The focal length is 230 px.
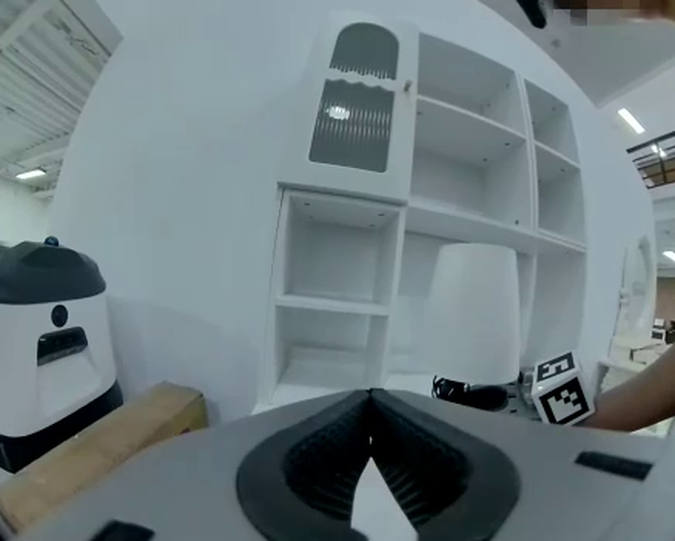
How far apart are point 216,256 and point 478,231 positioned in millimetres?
847

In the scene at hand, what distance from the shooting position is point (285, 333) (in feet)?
2.198

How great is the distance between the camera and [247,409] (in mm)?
757

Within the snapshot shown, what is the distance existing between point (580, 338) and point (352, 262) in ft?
2.960

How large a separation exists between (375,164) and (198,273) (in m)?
0.667

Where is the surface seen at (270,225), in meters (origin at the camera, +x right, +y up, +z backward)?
(-0.151, 0.100, -0.517)

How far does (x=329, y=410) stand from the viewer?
0.275 ft

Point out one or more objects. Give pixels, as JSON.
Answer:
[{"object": "lamp", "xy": [478, 319]}]

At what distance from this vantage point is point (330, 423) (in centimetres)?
7.4

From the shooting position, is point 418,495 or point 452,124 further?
point 452,124

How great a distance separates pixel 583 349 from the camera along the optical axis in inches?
21.91

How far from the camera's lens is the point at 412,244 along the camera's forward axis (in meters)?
0.762

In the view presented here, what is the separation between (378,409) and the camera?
0.090 meters

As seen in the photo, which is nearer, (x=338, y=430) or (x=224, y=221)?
(x=338, y=430)

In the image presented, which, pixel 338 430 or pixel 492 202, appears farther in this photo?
pixel 492 202

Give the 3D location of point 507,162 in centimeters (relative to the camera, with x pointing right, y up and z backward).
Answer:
(58.8, 39.7, -65.5)

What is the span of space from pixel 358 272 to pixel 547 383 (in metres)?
0.606

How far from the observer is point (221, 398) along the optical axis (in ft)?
2.472
